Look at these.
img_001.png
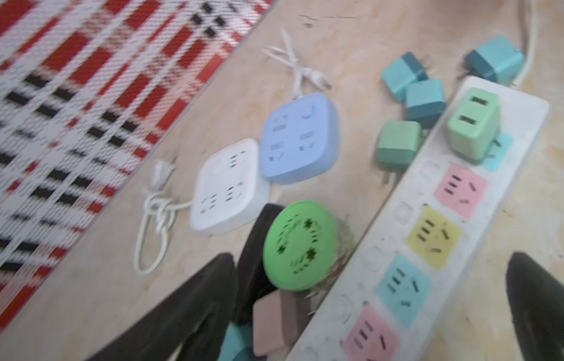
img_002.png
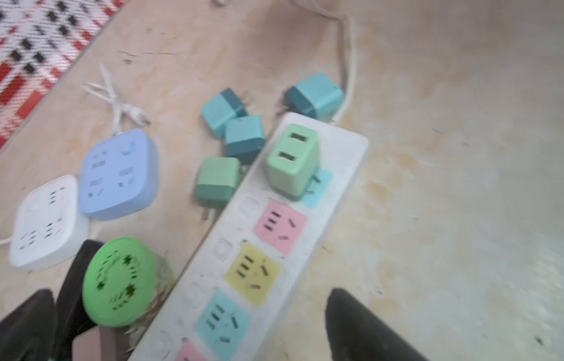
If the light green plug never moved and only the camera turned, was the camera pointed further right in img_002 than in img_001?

Yes.

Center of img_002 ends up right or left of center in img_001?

Right.

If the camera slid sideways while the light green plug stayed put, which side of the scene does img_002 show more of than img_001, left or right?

Right.

